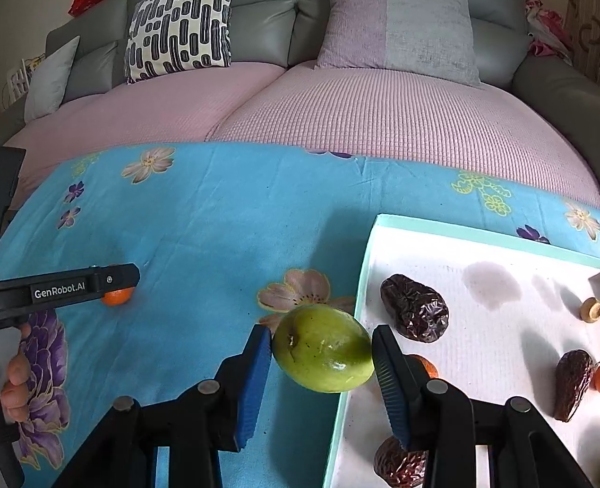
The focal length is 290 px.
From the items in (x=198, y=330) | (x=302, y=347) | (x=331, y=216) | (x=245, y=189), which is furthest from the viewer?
(x=245, y=189)

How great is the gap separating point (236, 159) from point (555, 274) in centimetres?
38.6

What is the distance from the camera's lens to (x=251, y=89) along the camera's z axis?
646mm

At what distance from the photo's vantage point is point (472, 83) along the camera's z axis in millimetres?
529

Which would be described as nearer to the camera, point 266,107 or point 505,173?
point 505,173

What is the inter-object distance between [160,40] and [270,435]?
3.177 feet

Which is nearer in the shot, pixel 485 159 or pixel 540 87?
pixel 485 159

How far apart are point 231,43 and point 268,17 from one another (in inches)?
5.72

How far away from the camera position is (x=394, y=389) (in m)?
0.082

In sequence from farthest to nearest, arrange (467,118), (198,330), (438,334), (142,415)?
(467,118)
(198,330)
(438,334)
(142,415)

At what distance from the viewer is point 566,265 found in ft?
0.648

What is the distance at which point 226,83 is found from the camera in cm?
62.1

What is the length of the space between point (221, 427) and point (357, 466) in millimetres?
120

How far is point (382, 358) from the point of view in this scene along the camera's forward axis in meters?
0.098

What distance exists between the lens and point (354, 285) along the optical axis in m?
0.225

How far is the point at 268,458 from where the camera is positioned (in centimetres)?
14.2

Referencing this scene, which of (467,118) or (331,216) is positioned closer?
(331,216)

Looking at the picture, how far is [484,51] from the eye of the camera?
590mm

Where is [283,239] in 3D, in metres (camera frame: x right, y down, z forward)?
(-0.015, -0.004, 0.260)

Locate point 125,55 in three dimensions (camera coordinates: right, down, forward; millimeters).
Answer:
(-585, -627, 678)

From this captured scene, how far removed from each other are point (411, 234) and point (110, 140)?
0.588m

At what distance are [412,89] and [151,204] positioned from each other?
1.619 ft

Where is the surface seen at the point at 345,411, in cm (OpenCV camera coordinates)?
(2.4, 9.4, 14.2)
